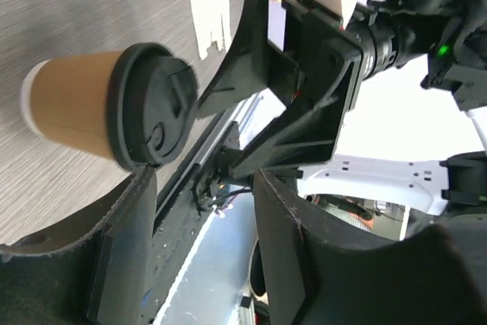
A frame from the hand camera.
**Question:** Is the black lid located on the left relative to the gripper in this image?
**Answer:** yes

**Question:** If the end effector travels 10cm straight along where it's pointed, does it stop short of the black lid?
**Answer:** no

